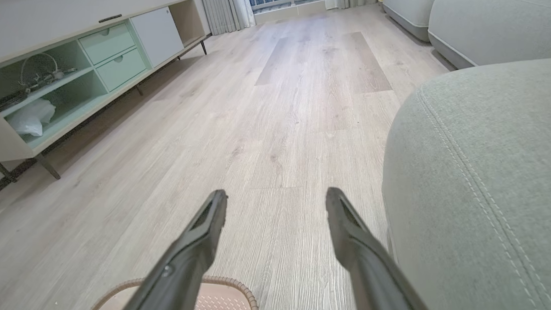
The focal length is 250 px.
From the camera's viewpoint, the farther of the low TV cabinet seen at (65,71) and the seat cushion seen at (521,130) is the low TV cabinet.
The picture puts point (347,28) at a depth of 2.26 m.
The camera's distance to point (147,5) comes out to 2.26 m.
The z-distance from the camera to point (274,14) is 3.42 m.
From the camera's viewpoint, the closer of point (231,271) and point (131,38) is point (231,271).
The range from the camera to point (345,52) is 1.72 m.
